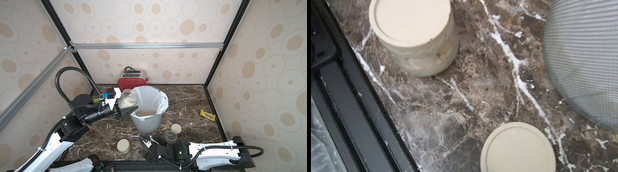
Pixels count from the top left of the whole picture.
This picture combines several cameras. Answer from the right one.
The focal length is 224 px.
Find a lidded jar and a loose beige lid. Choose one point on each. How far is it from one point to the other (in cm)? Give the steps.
Lidded jar: pixel (412, 16), depth ~ 21.6 cm
Loose beige lid: pixel (517, 162), depth ~ 23.4 cm
Offset in the image plane ~ 17.2 cm
Depth offset = 23.4 - 21.6 = 1.8 cm
Distance = sqrt(offset in the image plane**2 + depth offset**2) = sqrt(17.2**2 + 1.8**2) = 17.3 cm
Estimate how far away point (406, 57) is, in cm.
22.3
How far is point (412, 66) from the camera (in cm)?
24.1
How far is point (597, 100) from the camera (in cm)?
22.4
